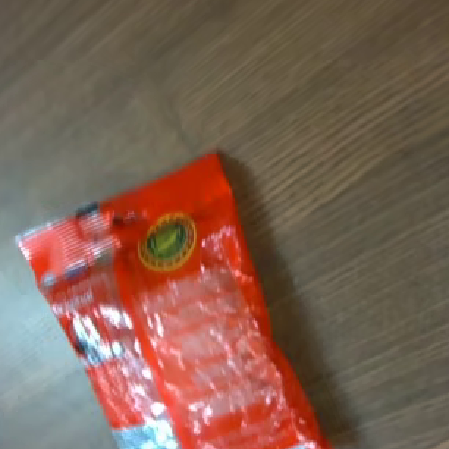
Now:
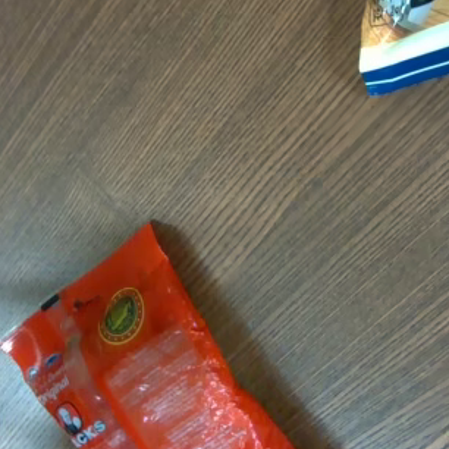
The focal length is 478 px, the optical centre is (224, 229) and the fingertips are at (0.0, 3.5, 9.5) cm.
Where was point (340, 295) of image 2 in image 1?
[400, 273]
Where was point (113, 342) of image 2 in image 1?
[152, 266]
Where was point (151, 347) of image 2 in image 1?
[194, 280]
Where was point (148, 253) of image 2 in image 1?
[210, 182]
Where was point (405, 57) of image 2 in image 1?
out of view
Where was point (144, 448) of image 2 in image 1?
[161, 381]
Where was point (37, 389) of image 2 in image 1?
[52, 297]
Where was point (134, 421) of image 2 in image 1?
[157, 352]
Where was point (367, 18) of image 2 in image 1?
out of view
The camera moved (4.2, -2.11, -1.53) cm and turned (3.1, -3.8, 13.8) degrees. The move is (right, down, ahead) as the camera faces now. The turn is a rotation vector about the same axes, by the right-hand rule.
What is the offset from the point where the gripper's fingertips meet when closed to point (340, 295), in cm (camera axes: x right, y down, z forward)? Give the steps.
Match in image 1: (400, 273)
Lens distortion: small
Without the rotation = (400, 273) rotated by (-3.1, 3.8, -13.8) degrees = (446, 252)
Parallax in x = 446 - 340 = 106 px
Pixels from centre = 446 - 224 = 222 px
Depth = (focal length × move right - pixels from centre × move ahead) / parallax = (478 × 4.2 - 222 × (-1.53)) / 106 = (2007.6 - (-339.66)) / 106 = 2347.26 / 106 = 22.1 cm
Right of the camera = (x - centre x) × depth / focal length = (340 - 224) × 22.1 / 478 = 5.4 cm
Down from the camera = (y - centre y) × depth / focal length = (295 - 229) × 22.1 / 478 = 3.1 cm
From the fingertips = (right, down, depth) - fingertips = (5.4, 3.1, 22.1) - (0.0, 3.5, 9.5) = (5.4, -0.4, 12.6) cm
Between the fingers? no
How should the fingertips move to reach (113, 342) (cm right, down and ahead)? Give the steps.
Match in image 1: (152, 266)
Lens distortion: small
Without the rotation = (152, 266) rotated by (-3.1, 3.8, -13.8) degrees = (197, 304)
Parallax in x = 197 - 113 = 84 px
Pixels from centre = 197 - 224 = -27 px
Depth = (focal length × move right - pixels from centre × move ahead) / parallax = (478 × 4.2 - (-27) × (-1.53)) / 84 = (2007.6 - 41.31) / 84 = 1966.29 / 84 = 23.4 cm
Right of the camera = (x - centre x) × depth / focal length = (113 - 224) × 23.4 / 478 = -5.4 cm
Down from the camera = (y - centre y) × depth / focal length = (342 - 229) × 23.4 / 478 = 5.5 cm
From the fingertips = (right, down, depth) - fingertips = (-5.4, 5.5, 23.4) - (0.0, 3.5, 9.5) = (-5.4, 2.0, 13.9) cm
Between the fingers? no
